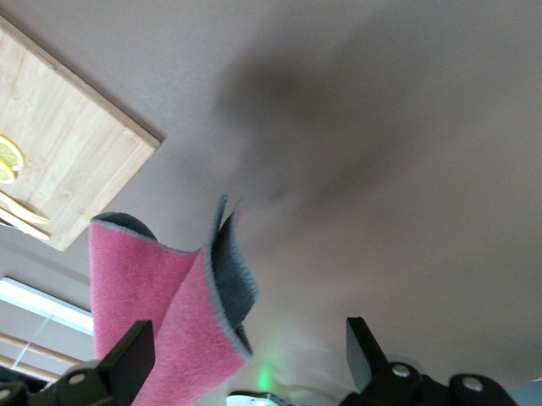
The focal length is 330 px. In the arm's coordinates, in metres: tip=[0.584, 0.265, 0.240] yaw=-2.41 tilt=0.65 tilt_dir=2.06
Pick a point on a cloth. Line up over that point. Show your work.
Cloth: at (196, 295)
Where the gripper would land: (300, 107)
Gap right in the image ≈ -0.039 m
Gap up in the image ≈ -0.018 m
Image right, in the arm's axes = (cos(yaw), sin(yaw)) = (cos(-2.41), sin(-2.41)) = (-0.744, -0.668)
Image up, in the arm's axes = (-sin(yaw), cos(yaw)) = (0.668, -0.744)
Move = gap right × image right + gap up × image up = -0.039 × (-0.744, -0.668) + (-0.018) × (0.668, -0.744) = (0.017, 0.039) m
Target = tip + move = (0.584, 0.265) + (0.017, 0.039) = (0.601, 0.304) m
Length of the move = √(0.017² + 0.039²) = 0.043 m
Already lined up (within 0.02 m)? 0.043 ≥ 0.02, so no
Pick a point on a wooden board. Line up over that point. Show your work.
Wooden board: at (83, 148)
Where the gripper would land: (300, 107)
Gap right in the image ≈ -0.265 m
Gap up in the image ≈ -0.065 m
Image right, in the arm's axes = (cos(yaw), sin(yaw)) = (cos(-2.41), sin(-2.41)) = (-0.744, -0.668)
Image up, in the arm's axes = (-sin(yaw), cos(yaw)) = (0.668, -0.744)
Move = gap right × image right + gap up × image up = -0.265 × (-0.744, -0.668) + (-0.065) × (0.668, -0.744) = (0.154, 0.225) m
Target = tip + move = (0.584, 0.265) + (0.154, 0.225) = (0.738, 0.490) m
Length of the move = √(0.154² + 0.225²) = 0.273 m
Already lined up (within 0.02 m)? 0.273 ≥ 0.02, so no
